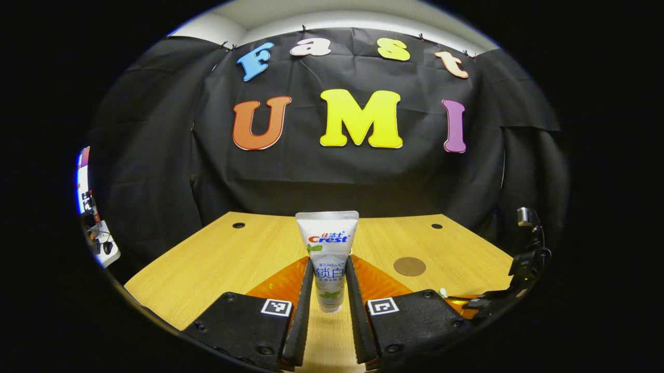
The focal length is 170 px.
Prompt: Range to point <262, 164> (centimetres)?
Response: 68.2

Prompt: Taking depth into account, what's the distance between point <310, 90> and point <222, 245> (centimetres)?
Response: 76.4

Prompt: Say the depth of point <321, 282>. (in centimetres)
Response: 13.0

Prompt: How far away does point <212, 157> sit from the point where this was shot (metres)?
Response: 0.644

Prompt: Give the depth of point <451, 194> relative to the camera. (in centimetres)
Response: 66.5

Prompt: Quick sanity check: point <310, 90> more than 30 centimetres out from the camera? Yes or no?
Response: Yes

